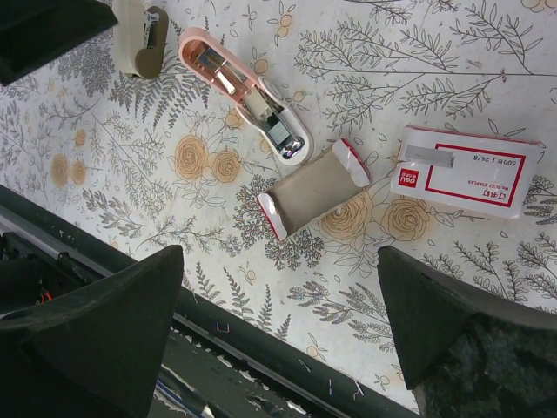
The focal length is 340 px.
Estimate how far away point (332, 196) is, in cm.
23.2
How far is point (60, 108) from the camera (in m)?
0.402
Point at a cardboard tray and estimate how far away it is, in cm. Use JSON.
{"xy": [313, 186], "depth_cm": 23.9}
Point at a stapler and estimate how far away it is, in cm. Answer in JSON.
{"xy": [244, 91], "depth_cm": 24.1}
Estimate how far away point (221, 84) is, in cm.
23.0
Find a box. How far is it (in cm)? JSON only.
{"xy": [466, 170], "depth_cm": 18.1}
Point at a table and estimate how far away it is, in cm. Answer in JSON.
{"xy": [435, 52], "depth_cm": 20.0}
